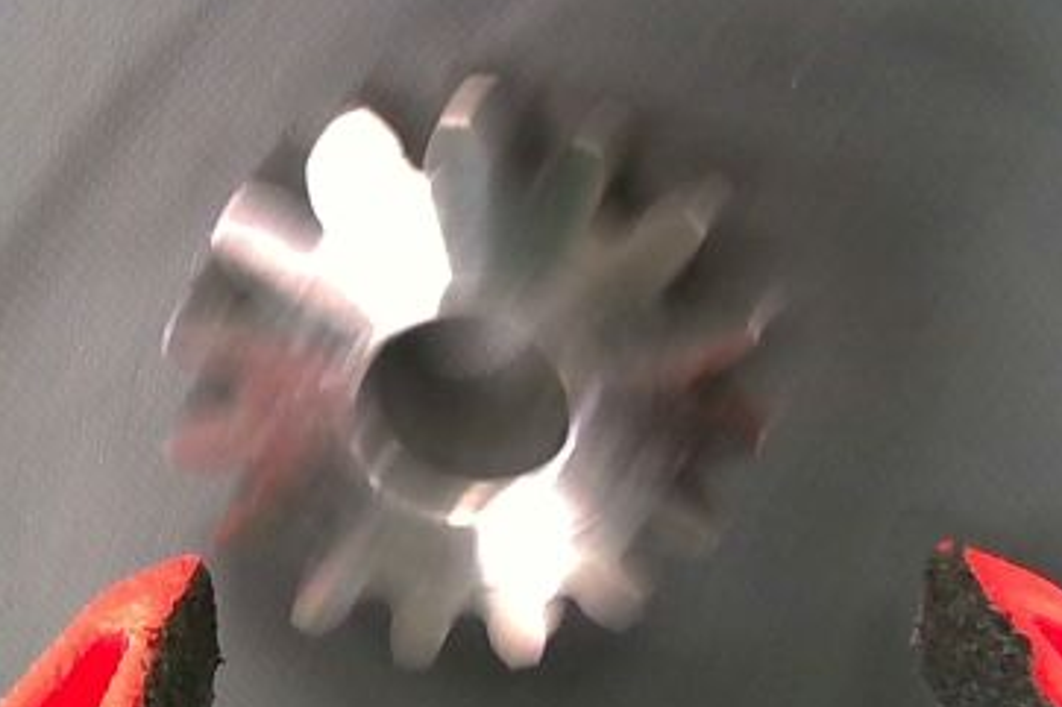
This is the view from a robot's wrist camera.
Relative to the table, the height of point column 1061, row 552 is 0.000 metres.
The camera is 0.097 metres above the table.
